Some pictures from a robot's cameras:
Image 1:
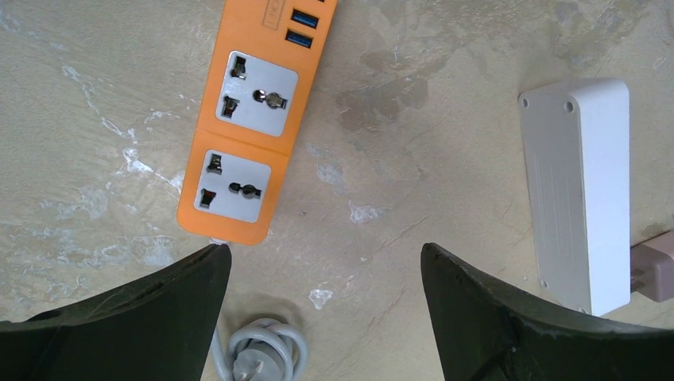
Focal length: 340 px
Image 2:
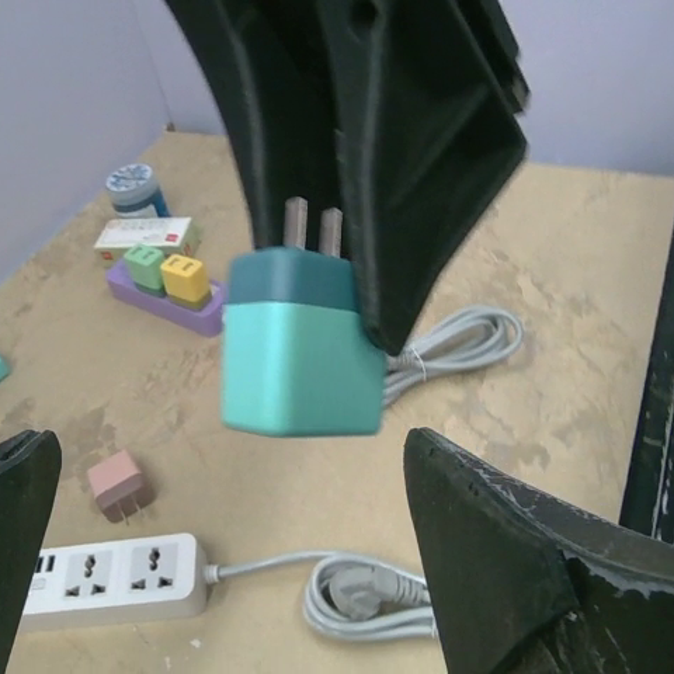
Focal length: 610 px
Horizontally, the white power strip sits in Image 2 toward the left.
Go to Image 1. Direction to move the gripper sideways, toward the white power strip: right.
